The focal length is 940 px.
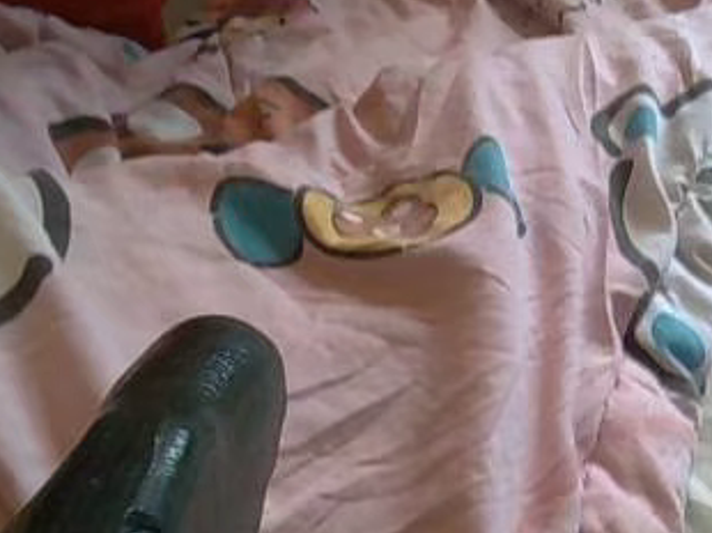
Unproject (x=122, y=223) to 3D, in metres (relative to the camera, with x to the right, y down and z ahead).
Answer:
(-0.089, -0.016, 0.373)

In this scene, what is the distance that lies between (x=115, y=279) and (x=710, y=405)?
24.5 centimetres

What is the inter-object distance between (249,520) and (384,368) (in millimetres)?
237

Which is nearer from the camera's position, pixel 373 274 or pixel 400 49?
pixel 373 274

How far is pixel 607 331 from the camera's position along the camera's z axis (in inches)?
14.92

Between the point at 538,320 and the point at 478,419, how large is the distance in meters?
0.06

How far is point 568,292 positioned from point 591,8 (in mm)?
361

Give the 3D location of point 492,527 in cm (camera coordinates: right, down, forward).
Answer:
(4.3, 8.3, 28.7)

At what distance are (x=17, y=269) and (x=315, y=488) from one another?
0.12m

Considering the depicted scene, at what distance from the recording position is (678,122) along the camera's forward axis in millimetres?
470

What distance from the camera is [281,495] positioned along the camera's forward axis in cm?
29.3

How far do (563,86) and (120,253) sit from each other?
0.26m

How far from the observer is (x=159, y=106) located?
0.57 m

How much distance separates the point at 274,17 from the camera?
2.157 ft

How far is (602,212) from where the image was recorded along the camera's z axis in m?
0.42

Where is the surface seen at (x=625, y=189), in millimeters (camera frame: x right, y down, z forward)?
(131, -37, 439)

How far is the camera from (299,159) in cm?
44.2

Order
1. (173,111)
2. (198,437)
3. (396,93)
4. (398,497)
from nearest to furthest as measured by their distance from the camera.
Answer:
(198,437) < (398,497) < (396,93) < (173,111)

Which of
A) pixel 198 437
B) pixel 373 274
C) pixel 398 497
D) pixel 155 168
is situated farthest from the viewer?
pixel 155 168

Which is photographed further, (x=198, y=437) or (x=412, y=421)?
(x=412, y=421)

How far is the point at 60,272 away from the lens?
1.060 ft

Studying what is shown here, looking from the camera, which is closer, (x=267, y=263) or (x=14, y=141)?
(x=267, y=263)

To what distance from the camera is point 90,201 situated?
0.38 meters
